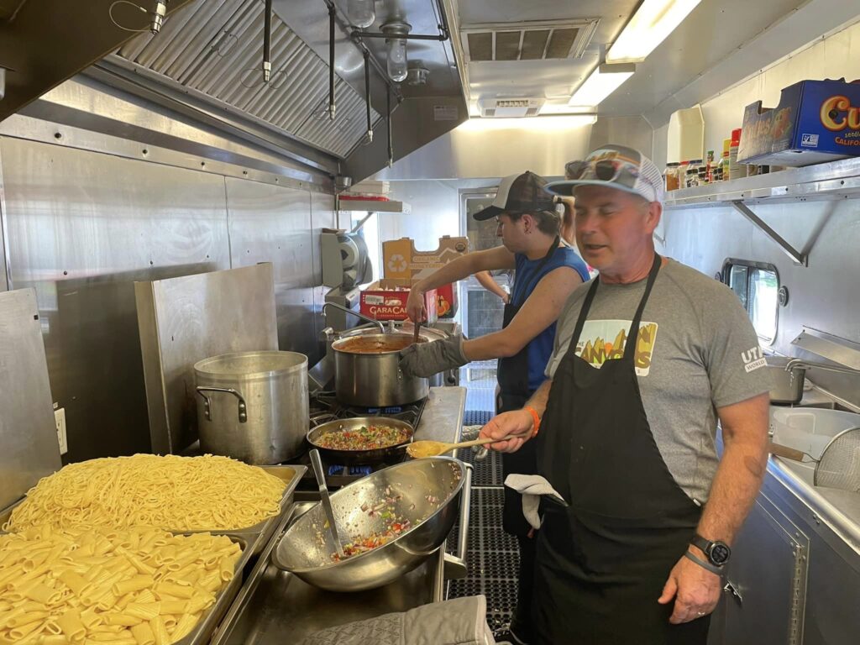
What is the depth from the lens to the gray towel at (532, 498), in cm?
168.9
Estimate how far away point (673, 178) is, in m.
3.596
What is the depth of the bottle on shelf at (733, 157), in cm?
277.3
